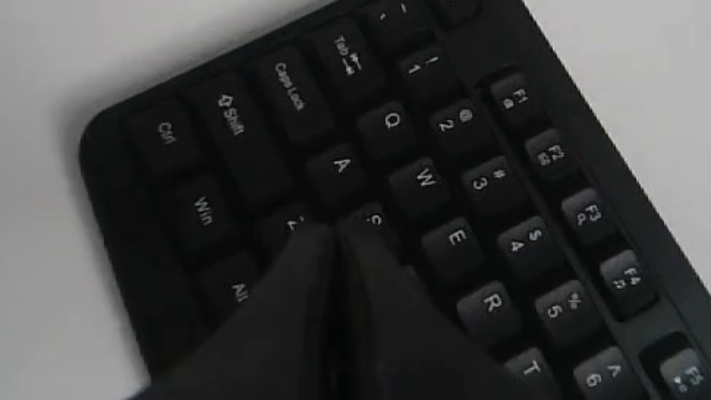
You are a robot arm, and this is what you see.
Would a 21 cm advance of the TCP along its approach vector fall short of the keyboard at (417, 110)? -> no
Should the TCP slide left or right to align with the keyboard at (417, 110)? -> The answer is right.
